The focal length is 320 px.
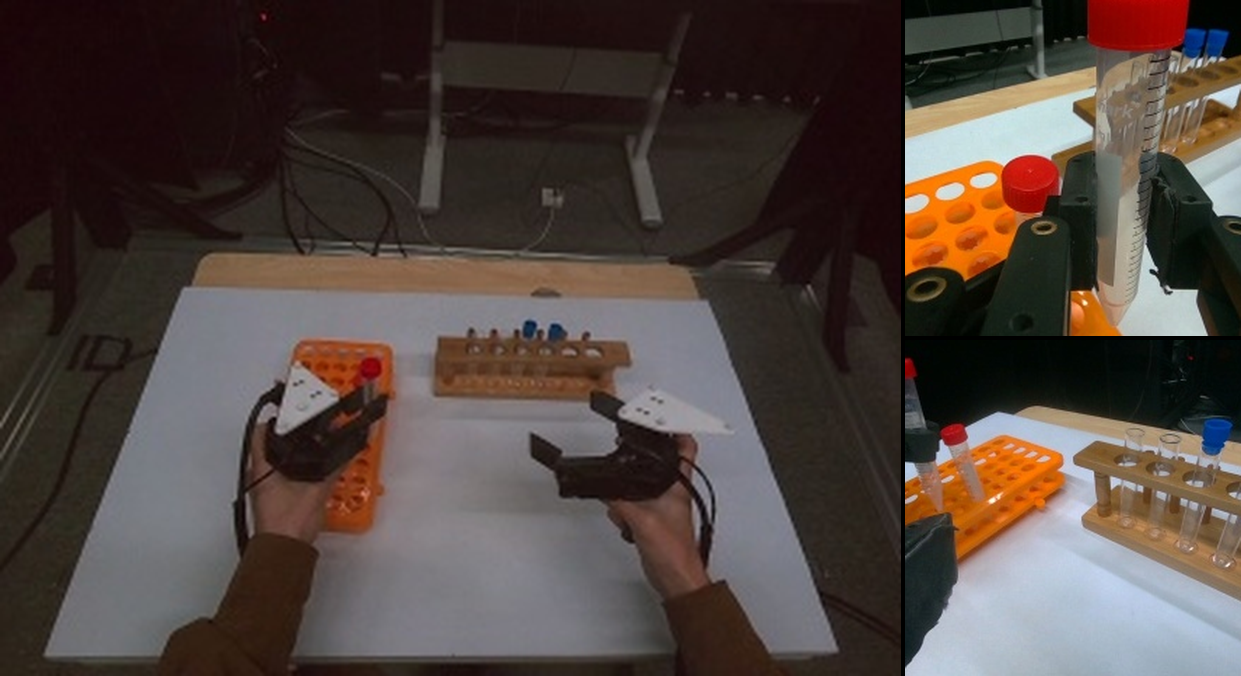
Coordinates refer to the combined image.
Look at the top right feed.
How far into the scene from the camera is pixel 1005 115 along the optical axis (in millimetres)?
380

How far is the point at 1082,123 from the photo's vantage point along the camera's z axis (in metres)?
0.37

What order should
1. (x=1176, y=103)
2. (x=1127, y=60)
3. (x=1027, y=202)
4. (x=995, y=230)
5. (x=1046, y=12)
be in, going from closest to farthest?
(x=1127, y=60) → (x=1027, y=202) → (x=995, y=230) → (x=1176, y=103) → (x=1046, y=12)

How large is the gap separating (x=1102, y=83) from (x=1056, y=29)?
248.2 centimetres

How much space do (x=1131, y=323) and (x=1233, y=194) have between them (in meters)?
0.16

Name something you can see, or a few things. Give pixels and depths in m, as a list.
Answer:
- red-capped conical tube [1131, 139]: 0.068 m

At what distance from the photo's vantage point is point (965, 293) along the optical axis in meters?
0.06

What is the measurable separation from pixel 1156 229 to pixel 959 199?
15.5 centimetres

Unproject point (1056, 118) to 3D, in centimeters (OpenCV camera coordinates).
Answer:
(-1.9, -6.0, 37.7)

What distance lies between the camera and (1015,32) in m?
1.74

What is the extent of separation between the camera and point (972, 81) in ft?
6.12

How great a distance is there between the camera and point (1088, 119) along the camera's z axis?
22.3cm

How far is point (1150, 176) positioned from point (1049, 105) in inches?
13.35

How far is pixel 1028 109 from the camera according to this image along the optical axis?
1.284 feet

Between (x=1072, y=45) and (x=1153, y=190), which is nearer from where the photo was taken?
(x=1153, y=190)

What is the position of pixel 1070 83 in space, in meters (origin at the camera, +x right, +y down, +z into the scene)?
(-0.003, -0.134, 0.500)

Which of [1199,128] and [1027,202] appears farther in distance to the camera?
[1199,128]

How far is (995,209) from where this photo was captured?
0.668 feet
